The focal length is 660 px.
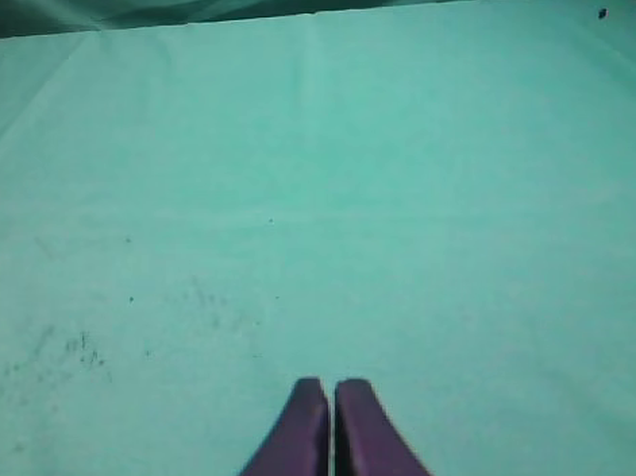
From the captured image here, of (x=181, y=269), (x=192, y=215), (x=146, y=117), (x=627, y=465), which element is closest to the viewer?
(x=627, y=465)

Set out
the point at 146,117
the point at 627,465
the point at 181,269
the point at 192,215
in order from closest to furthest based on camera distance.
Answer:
the point at 627,465
the point at 181,269
the point at 192,215
the point at 146,117

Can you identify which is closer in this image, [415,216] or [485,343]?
[485,343]

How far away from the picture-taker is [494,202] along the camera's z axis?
0.382 m

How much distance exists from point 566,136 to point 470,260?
0.463 ft

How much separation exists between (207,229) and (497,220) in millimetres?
168

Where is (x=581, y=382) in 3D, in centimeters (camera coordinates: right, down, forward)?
(11.0, 6.0, 27.7)

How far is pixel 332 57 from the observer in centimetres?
57.2

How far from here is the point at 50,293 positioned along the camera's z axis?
36.4 cm

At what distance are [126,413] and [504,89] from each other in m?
0.351

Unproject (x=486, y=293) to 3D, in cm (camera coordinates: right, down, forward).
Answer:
(8.3, 2.7, 32.4)

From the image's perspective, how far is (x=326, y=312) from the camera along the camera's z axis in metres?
0.327

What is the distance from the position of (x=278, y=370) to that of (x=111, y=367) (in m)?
0.080

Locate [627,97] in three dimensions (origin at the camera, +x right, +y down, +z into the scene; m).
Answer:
(0.215, -0.098, 0.459)

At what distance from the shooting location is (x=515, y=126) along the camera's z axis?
1.466ft

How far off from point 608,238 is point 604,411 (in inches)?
4.47

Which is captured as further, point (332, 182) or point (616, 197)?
point (332, 182)

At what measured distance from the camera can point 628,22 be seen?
0.559 meters

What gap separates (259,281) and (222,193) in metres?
0.093

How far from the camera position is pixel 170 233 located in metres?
0.395

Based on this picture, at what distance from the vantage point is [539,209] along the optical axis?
372 millimetres

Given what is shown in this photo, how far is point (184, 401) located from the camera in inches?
11.56

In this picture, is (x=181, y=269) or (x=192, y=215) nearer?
(x=181, y=269)
